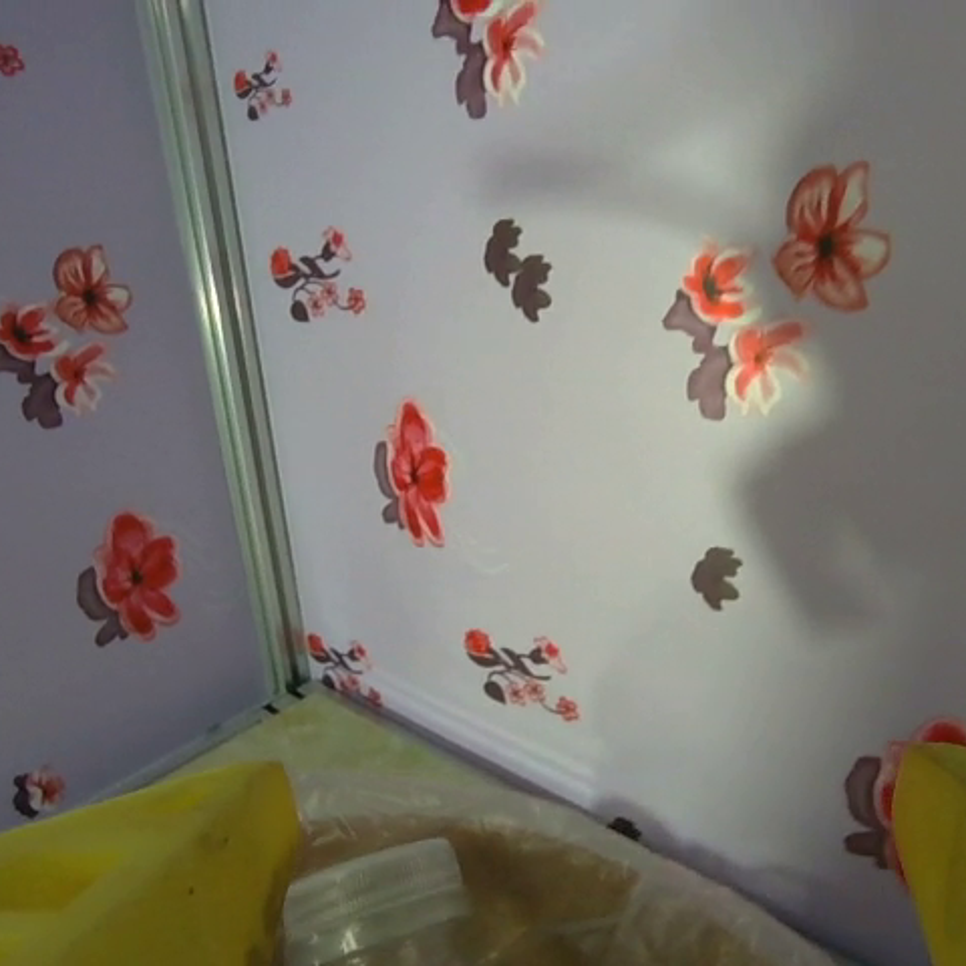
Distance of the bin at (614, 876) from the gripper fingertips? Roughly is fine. Roughly 11 centimeters
